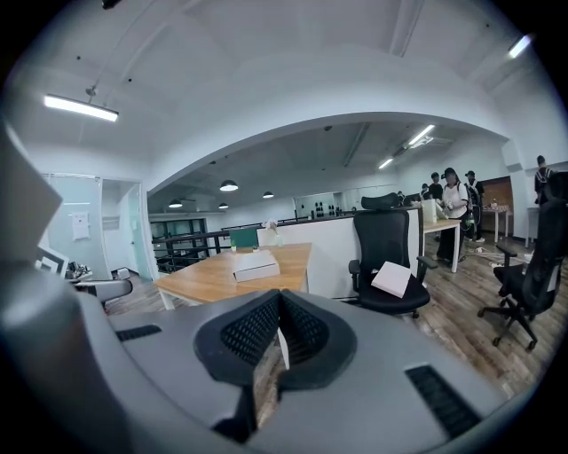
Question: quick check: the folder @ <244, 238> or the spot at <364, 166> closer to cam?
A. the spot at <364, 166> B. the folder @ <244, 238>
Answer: B.

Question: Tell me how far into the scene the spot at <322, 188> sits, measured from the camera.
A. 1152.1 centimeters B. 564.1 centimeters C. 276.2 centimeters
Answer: B.

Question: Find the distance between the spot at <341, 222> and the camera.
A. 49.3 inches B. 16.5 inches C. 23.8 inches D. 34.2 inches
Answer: A.

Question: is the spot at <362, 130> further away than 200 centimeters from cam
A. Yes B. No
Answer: A.

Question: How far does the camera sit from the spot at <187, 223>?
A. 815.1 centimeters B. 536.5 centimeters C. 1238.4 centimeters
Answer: B.

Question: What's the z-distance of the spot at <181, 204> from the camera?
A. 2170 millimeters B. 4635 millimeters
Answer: B.

